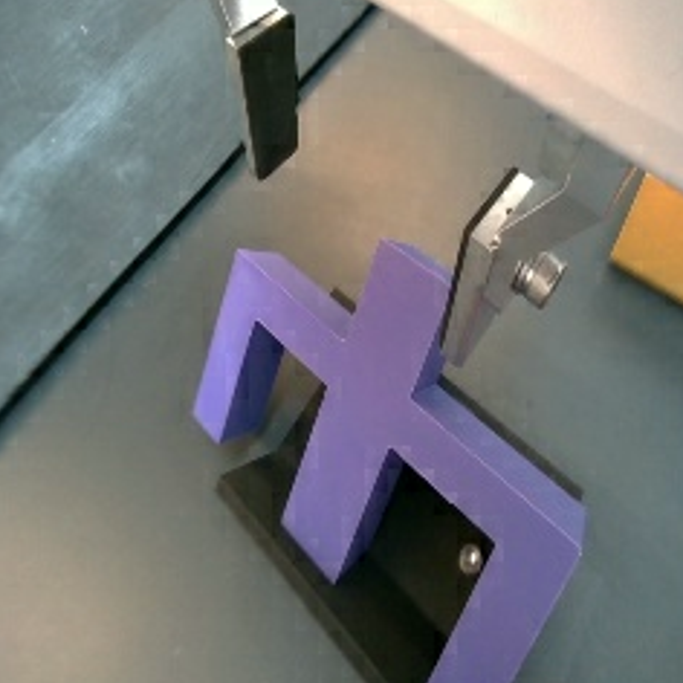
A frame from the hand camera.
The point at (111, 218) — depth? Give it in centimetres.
28.8cm

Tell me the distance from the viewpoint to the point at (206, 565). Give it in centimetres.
22.3cm

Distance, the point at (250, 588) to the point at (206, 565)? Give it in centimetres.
2.5cm

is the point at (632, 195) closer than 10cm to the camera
No

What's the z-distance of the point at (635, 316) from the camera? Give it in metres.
0.242m

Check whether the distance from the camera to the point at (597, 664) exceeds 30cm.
No

